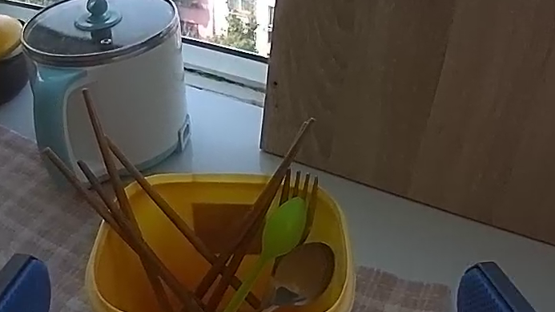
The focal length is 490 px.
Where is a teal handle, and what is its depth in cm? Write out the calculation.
Location: (50, 103)
Opposite edges: (50, 149), (60, 68)
Apparent span = √((60 - 50)² + (149 - 68)²) = 82 px
True span ≈ 7.4 cm
Depth = focal length × true span / apparent span = 490 × 7.4 / 82 = 44.2 cm
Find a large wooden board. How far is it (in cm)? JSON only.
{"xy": [525, 6], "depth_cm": 37.0}
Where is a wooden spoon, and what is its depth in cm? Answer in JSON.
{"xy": [306, 266], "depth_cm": 29.8}
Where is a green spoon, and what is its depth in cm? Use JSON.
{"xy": [274, 240], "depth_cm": 30.5}
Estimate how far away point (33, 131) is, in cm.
58.0
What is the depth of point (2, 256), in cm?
41.8
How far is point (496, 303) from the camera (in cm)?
9.1
